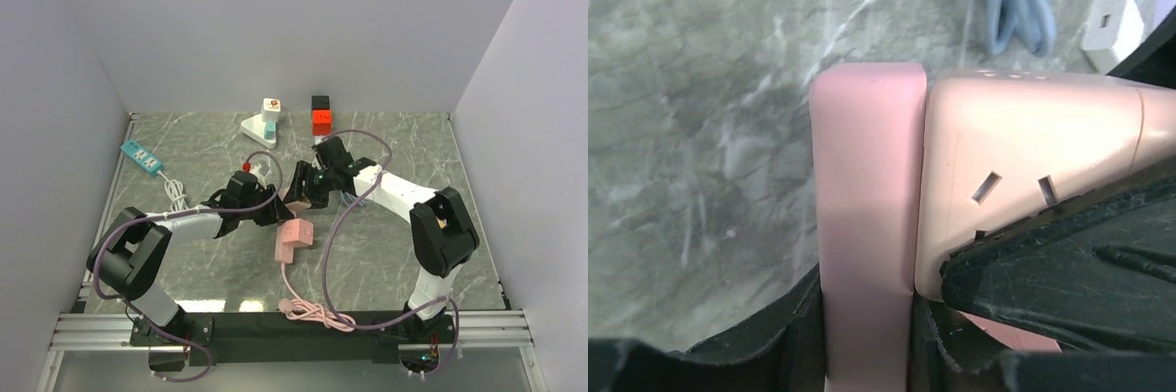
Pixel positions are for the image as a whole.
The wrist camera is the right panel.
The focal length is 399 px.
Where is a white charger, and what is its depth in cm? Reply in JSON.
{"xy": [1112, 28], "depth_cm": 35.5}
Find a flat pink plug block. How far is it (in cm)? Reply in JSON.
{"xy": [869, 216], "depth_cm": 9.8}
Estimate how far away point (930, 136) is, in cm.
8.5
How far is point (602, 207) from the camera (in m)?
0.137
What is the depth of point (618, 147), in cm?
13.7
